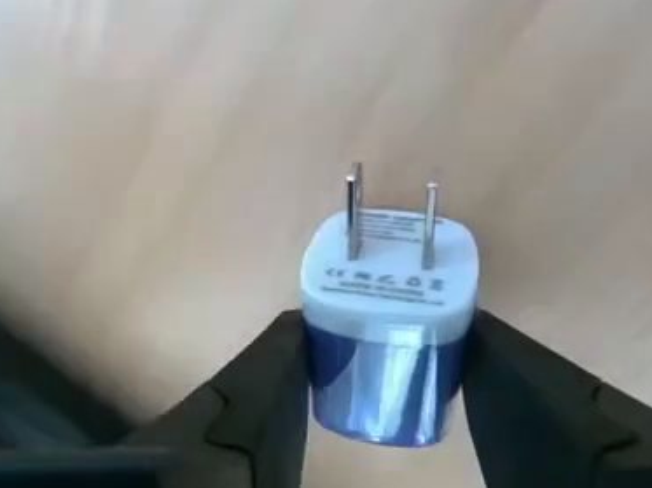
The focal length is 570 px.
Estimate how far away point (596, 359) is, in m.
0.116
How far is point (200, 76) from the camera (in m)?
0.115
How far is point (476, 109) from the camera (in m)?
0.101
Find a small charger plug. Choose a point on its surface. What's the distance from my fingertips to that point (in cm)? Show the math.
Where the fingertips would meet: at (380, 331), depth ≈ 11.0 cm
Small charger plug: at (387, 289), depth ≈ 9.3 cm
Ahead = object depth - fingertip depth = 9.3 - 11.0 = -1.7 cm
Right of the fingertips ≈ 0.0 cm
Down from the fingertips ≈ -1.0 cm
Total distance = √(ahead² + right² + down²) = √((-1.7)² + 0.0² + (-1.0)²) = 2.0 cm
